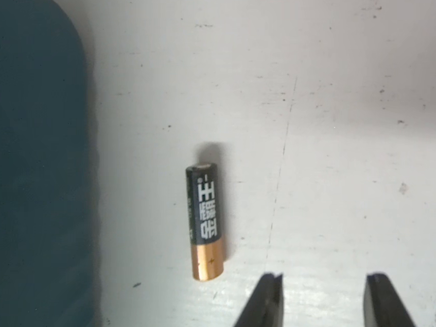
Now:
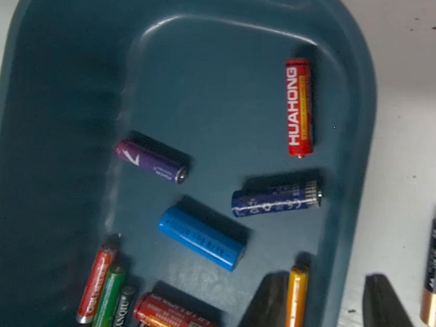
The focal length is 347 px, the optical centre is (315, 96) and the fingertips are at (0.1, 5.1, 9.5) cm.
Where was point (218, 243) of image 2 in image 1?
out of view
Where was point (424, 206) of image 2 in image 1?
[186, 155]
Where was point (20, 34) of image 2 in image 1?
out of view
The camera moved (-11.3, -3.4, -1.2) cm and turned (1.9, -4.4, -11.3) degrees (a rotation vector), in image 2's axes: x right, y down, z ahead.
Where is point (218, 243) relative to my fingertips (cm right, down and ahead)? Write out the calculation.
In image 1: out of view, so can't triangulate
Estimated depth ≈ 19.0 cm
Right of the camera ≈ -5.3 cm
Down from the camera ≈ 7.5 cm
From the fingertips = (right, down, depth) − fingertips = (-5.3, 7.5, 19.0) − (0.1, 5.1, 9.5) = (-5.4, 2.4, 9.5) cm
If I closed now, would that point be between the fingertips? no
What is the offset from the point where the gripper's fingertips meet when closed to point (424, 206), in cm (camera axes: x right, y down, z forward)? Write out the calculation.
In image 1: (186, 155)
Lens distortion: small
With the camera's turn undone = (186, 155) rotated by (-1.9, 4.4, 11.3) degrees = (205, 142)
Disparity in x = 205 − 424 = -219 px
Pixels from centre = 205 − 315 = -110 px
Depth = (focal length × move right − pixels from centre × move ahead) / disparity = (347 × (-11.3) − (-110) × (-1.2)) / (-219) = (-3921.1 − 132) / (-219) = -4053.1 / (-219) = 18.5 cm
Right of the camera ≈ 5.8 cm
Down from the camera ≈ 5.5 cm
From the fingertips = (right, down, depth) − fingertips = (5.8, 5.5, 18.5) − (0.1, 5.1, 9.5) = (5.7, 0.4, 9.0) cm
If I closed now, would that point be between the fingertips? no
